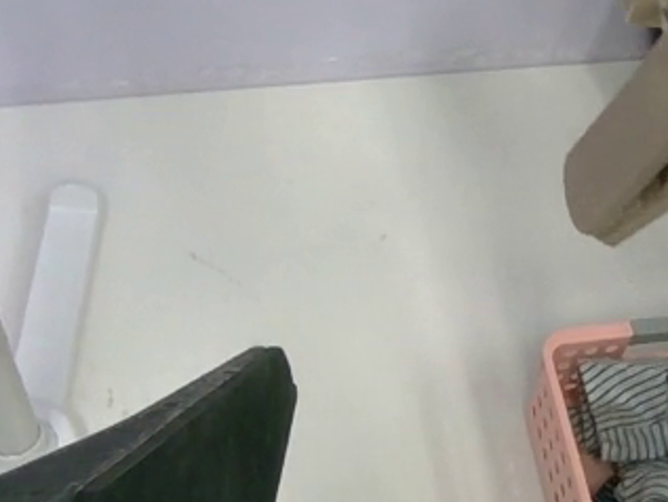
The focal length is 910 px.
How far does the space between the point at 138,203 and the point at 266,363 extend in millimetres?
552

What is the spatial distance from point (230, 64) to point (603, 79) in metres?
0.327

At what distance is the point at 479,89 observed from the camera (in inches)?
30.63

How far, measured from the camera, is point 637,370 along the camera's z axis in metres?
0.548

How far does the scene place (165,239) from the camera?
0.667 metres

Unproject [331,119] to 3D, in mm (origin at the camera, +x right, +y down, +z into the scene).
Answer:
(1, -104, 741)

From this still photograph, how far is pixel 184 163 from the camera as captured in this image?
70.3cm

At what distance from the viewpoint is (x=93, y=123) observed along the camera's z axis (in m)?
0.714

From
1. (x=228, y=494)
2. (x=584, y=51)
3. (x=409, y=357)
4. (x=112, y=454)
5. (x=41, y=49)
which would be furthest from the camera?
(x=584, y=51)

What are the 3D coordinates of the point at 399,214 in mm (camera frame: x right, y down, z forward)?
(51, -28, 697)

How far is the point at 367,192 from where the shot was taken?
2.317 feet

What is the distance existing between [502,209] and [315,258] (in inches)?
6.02

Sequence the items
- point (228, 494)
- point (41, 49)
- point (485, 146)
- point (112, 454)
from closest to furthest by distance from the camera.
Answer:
point (112, 454) → point (228, 494) → point (41, 49) → point (485, 146)

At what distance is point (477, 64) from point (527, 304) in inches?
9.39

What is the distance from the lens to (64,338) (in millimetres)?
604

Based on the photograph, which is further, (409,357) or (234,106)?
(234,106)

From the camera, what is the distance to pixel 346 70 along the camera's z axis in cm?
76.3

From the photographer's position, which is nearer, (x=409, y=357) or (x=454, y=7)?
(x=409, y=357)

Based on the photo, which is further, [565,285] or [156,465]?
[565,285]

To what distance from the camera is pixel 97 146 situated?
27.69 inches

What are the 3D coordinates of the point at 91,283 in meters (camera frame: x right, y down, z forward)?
(-0.149, 0.021, 0.638)

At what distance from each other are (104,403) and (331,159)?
243mm

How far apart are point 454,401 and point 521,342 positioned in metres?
0.070
